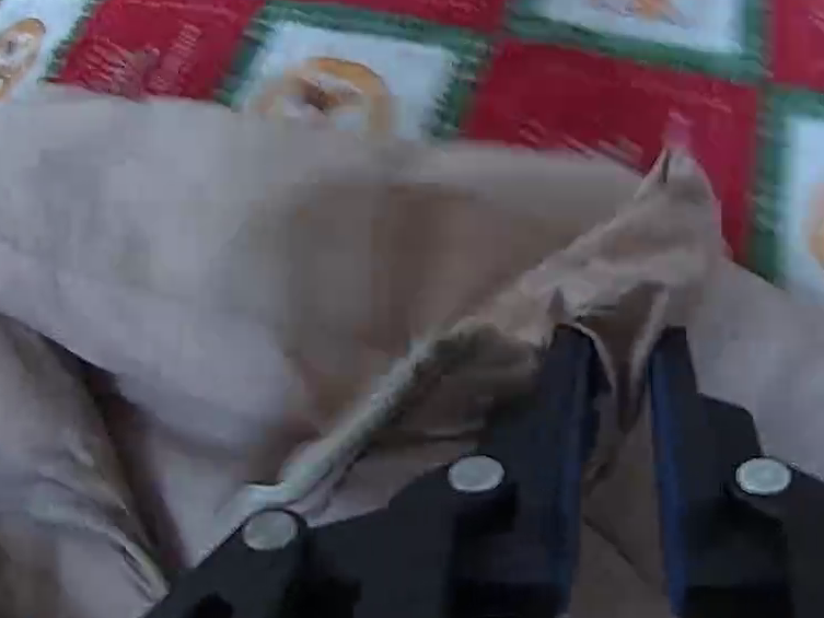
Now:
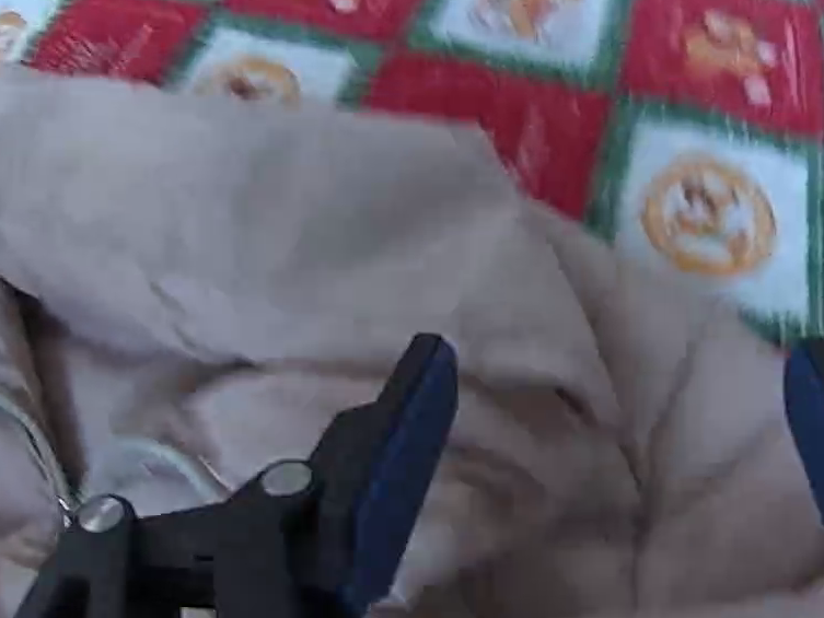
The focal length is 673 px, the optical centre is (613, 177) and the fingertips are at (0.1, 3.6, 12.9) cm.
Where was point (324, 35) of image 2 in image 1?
[410, 23]
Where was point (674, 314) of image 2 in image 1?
out of view
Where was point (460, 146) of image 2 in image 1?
[644, 191]
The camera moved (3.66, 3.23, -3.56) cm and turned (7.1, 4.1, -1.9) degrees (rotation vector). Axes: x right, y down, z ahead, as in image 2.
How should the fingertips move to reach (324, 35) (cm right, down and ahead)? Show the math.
In image 1: (410, 23)
Lens distortion: too large to triangulate
Depth by eye ≈ 27.2 cm
Right of the camera ≈ -12.7 cm
Down from the camera ≈ -6.3 cm
From the fingertips = (right, down, depth) − fingertips = (-12.7, -6.3, 27.2) − (0.1, 3.6, 12.9) = (-12.8, -9.9, 14.3) cm
If I closed now, would that point be between the fingertips? no
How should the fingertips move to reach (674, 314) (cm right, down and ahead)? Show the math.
In image 1: out of view, so can't triangulate
Depth by eye ≈ 19.0 cm
Right of the camera = (x − centre x) × depth / focal length = (674 − 613) × 19.0 / 673 = 1.7 cm
Down from the camera = (y − centre y) × depth / focal length = (314 − 177) × 19.0 / 673 = 3.9 cm
From the fingertips = (right, down, depth) − fingertips = (1.7, 3.9, 19.0) − (0.1, 3.6, 12.9) = (1.6, 0.3, 6.1) cm
If I closed now, would that point be between the fingertips? no
